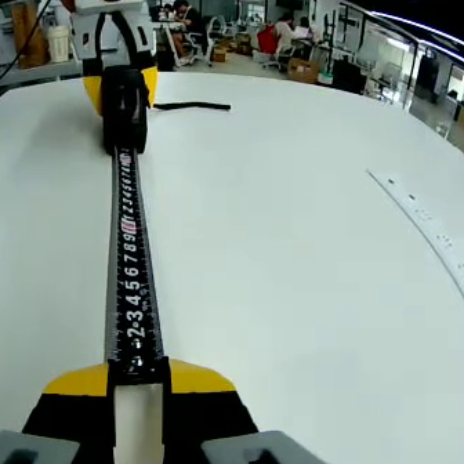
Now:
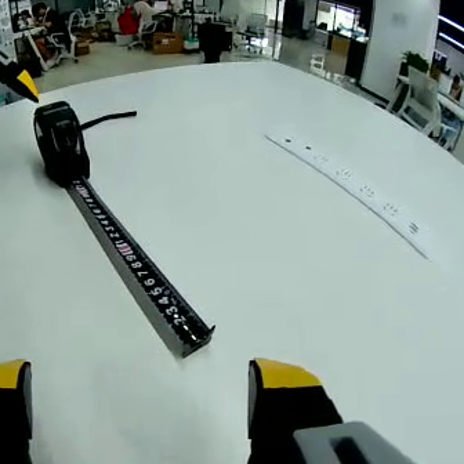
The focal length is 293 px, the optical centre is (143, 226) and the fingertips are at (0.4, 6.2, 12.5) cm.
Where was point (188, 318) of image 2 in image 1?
[147, 335]
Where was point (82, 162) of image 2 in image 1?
[137, 132]
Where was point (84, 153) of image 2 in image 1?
[143, 125]
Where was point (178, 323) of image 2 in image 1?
[131, 335]
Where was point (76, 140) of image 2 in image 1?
[136, 107]
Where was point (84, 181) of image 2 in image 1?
[134, 153]
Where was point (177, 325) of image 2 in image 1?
[128, 336]
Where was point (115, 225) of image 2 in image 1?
[135, 201]
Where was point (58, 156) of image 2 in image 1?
[112, 120]
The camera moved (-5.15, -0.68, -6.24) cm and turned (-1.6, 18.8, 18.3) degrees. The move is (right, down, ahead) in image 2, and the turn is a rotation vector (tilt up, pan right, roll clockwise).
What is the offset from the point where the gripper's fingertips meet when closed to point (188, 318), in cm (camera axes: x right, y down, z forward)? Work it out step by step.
In image 1: (147, 335)
Lens distortion: small
Without the rotation = (147, 335) rotated by (1.6, -18.8, -18.3) degrees = (84, 338)
Shift in x = 84 - 188 = -104 px
Pixels from centre = 84 - 143 = -59 px
Depth = (focal length × move right - pixels from centre × move ahead) / shift = (293 × (-5.15) - (-59) × (-6.24)) / (-104) = (-1508.95 - 368.16) / (-104) = -1877.11 / (-104) = 18.0 cm
Right of the camera ≈ 2.9 cm
Down from the camera ≈ 6.0 cm
From the fingertips = (right, down, depth) - fingertips = (2.9, 6.0, 18.0) - (0.4, 6.2, 12.5) = (2.5, -0.2, 5.5) cm
Between the fingers? no
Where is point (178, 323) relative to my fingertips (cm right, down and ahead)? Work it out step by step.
In image 1: (131, 335)
Lens distortion: small
Without the rotation = (131, 335) rotated by (1.6, -18.8, -18.3) degrees = (69, 345)
Shift in x = 69 - 178 = -109 px
Pixels from centre = 69 - 143 = -74 px
Depth = (focal length × move right - pixels from centre × move ahead) / shift = (293 × (-5.15) - (-74) × (-6.24)) / (-109) = (-1508.95 - 461.76) / (-109) = -1970.71 / (-109) = 18.1 cm
Right of the camera ≈ 2.3 cm
Down from the camera ≈ 6.3 cm
From the fingertips = (right, down, depth) - fingertips = (2.3, 6.3, 18.1) - (0.4, 6.2, 12.5) = (1.9, 0.1, 5.6) cm
Between the fingers? no
